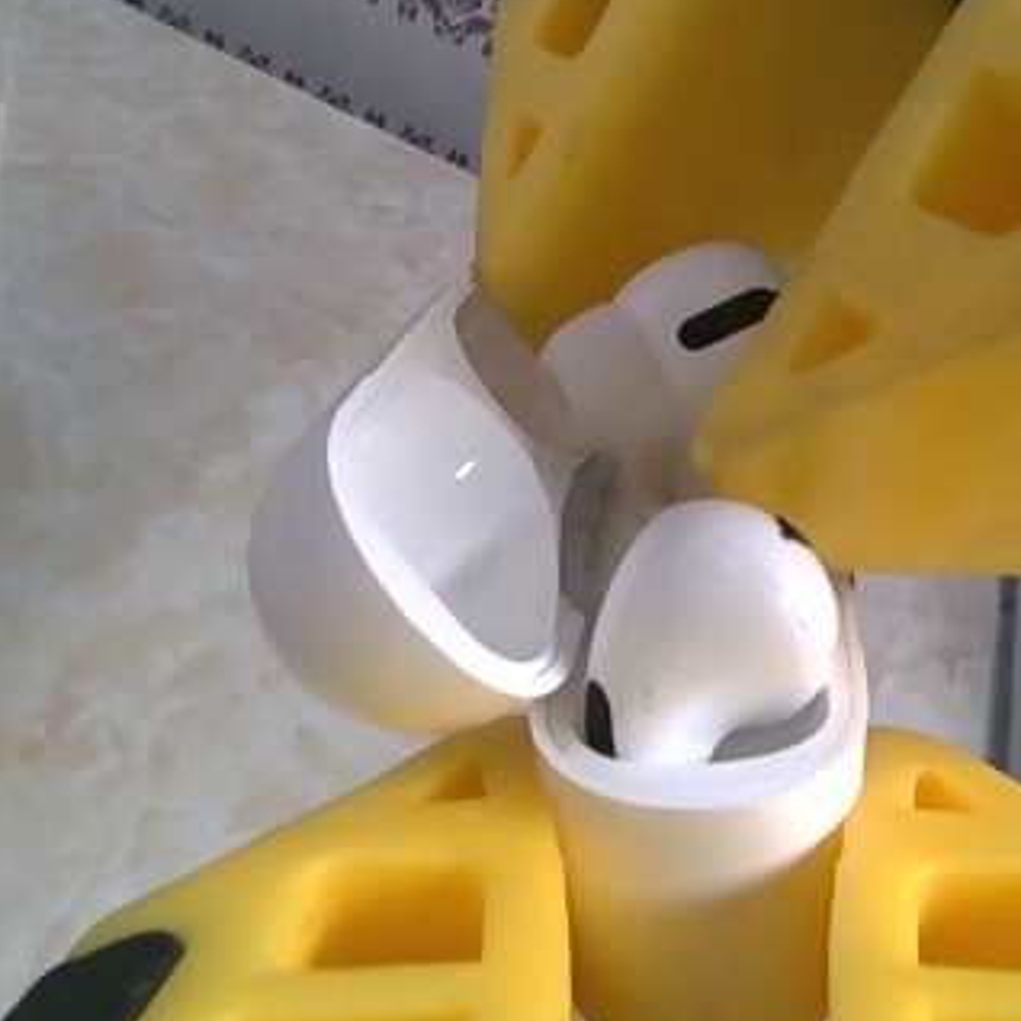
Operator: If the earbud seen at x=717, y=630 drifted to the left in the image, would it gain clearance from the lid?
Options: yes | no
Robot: no
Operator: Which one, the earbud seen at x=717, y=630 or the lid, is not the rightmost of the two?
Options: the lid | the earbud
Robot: the lid
